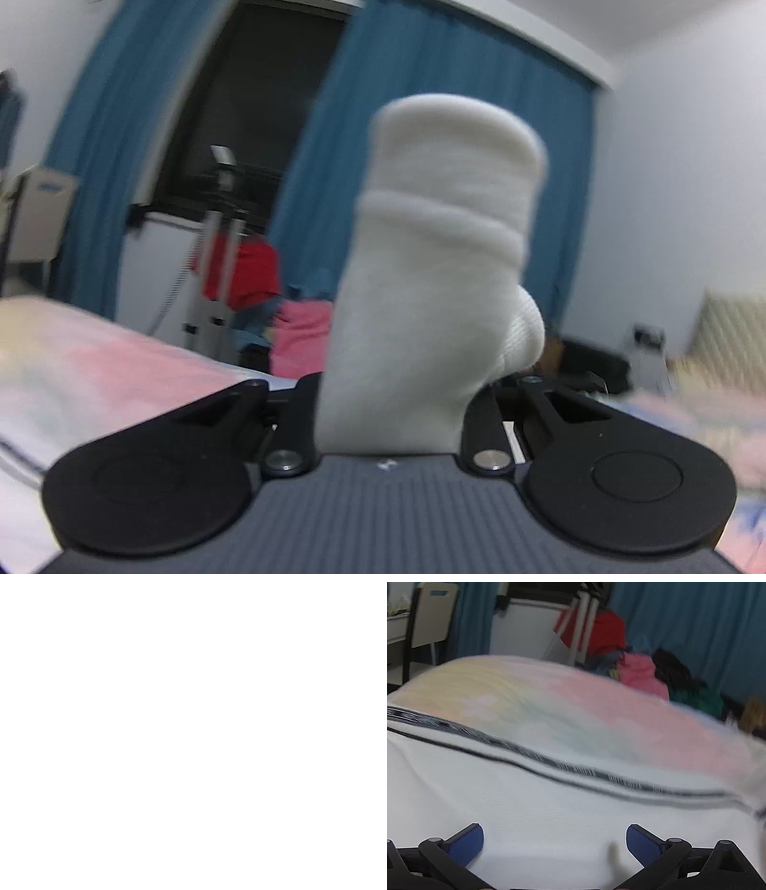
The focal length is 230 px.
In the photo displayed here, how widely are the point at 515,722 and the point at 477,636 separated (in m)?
1.483

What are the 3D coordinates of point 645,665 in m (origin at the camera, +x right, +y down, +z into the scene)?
(0.420, -0.435, 1.346)

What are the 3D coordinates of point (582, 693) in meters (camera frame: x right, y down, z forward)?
(0.014, -0.094, 0.513)

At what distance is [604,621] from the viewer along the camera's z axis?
119.1cm

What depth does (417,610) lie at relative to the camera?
0.821 m

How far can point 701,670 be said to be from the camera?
1501mm

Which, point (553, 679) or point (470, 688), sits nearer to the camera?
point (470, 688)

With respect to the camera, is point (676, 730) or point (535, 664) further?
point (535, 664)

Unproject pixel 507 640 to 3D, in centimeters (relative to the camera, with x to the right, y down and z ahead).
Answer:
(-50.3, -74.3, 162.0)

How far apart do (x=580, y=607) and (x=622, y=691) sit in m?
0.653

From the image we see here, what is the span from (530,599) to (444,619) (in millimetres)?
697

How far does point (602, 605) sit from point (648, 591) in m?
0.330

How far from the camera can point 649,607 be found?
1.359m

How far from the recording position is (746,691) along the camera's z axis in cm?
147.0

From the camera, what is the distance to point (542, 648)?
163.1 cm

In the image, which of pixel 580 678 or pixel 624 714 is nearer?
pixel 624 714

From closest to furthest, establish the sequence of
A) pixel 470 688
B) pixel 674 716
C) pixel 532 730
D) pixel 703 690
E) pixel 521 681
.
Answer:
pixel 532 730, pixel 470 688, pixel 521 681, pixel 674 716, pixel 703 690

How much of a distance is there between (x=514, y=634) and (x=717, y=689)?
1.544m

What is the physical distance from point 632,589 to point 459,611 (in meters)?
1.216

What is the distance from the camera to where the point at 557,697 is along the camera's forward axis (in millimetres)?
472

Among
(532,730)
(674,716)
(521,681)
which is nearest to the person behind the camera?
(532,730)

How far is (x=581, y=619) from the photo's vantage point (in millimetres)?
1025

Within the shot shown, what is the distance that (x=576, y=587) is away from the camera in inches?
58.32
